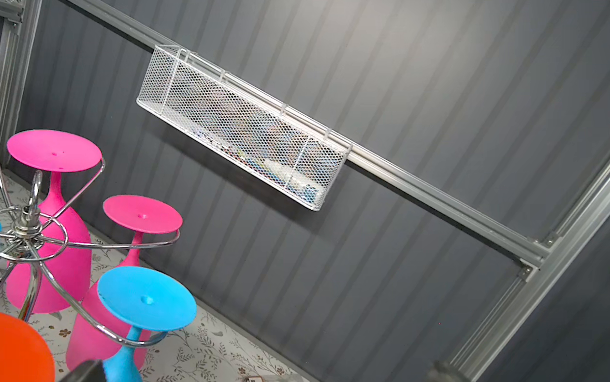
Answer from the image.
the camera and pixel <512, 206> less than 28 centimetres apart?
No
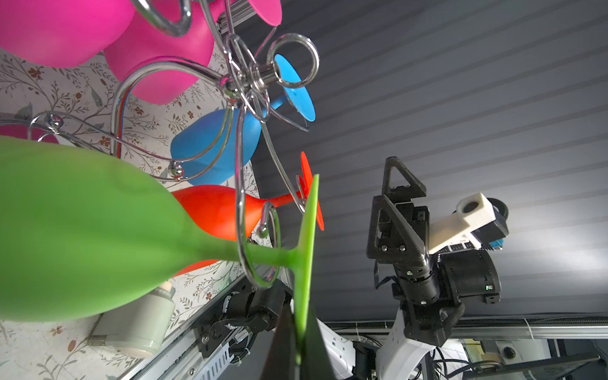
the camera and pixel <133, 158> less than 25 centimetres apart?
No
